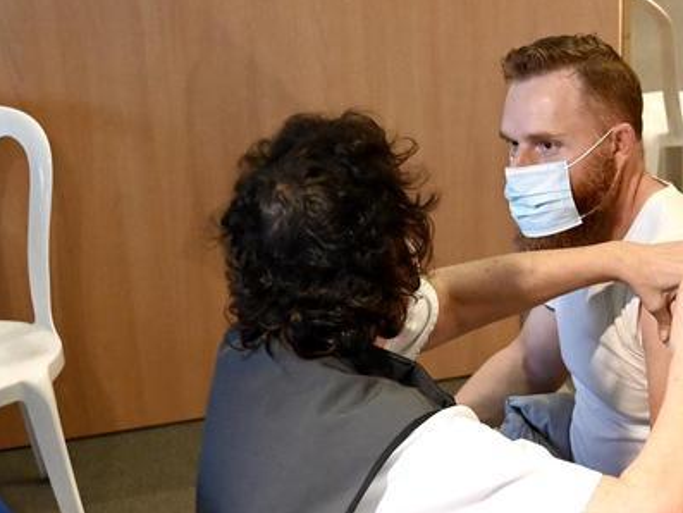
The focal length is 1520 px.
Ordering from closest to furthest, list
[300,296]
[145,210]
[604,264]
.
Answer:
[300,296]
[604,264]
[145,210]

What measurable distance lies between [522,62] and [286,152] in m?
0.57

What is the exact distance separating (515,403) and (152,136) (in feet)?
4.47

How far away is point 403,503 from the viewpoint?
1.31 meters

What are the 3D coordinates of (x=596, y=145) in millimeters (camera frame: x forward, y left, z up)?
(1926, -325, 142)

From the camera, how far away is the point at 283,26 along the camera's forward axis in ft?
10.7

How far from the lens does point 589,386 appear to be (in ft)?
6.28

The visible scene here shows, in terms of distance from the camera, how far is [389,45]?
332cm

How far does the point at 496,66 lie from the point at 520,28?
10cm

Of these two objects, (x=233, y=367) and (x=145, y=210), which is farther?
(x=145, y=210)

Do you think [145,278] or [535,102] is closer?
[535,102]

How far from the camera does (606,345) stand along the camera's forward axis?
186cm

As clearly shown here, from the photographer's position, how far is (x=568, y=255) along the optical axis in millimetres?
1801

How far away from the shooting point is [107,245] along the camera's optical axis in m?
3.37

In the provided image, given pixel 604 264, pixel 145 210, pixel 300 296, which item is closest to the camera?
pixel 300 296

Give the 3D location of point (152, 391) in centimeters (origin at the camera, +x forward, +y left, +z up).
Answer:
(350, 41, -30)

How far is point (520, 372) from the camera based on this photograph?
85.6 inches

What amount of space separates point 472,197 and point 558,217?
4.94 ft

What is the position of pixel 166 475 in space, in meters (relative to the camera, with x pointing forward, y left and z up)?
(3.31, 0.36, -0.46)

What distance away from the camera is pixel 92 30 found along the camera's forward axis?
321 centimetres

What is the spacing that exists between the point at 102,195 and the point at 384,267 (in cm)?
197

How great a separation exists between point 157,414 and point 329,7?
99 centimetres
